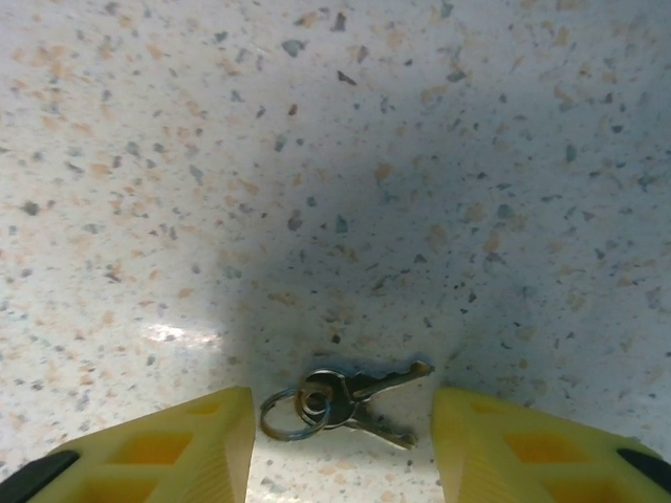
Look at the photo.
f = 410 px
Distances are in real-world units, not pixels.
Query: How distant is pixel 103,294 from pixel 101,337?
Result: approximately 0.011 m
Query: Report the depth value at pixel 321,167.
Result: approximately 0.084 m
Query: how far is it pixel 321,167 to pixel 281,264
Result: approximately 0.023 m
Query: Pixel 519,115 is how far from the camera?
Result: approximately 0.077 m
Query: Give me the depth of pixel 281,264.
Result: approximately 0.090 m
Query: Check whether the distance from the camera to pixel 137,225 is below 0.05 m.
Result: no
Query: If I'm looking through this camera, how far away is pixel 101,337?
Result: approximately 0.100 m
